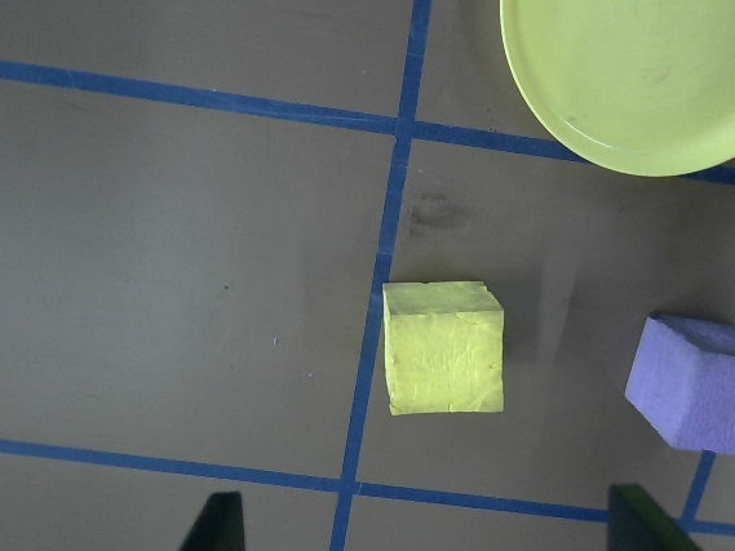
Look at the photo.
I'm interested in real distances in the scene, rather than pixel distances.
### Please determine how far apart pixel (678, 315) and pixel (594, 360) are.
5.9 cm

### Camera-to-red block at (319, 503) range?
not in frame

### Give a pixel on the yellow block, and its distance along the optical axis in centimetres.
(441, 347), 31.7 cm

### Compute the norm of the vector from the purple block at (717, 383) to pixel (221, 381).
29.0 cm

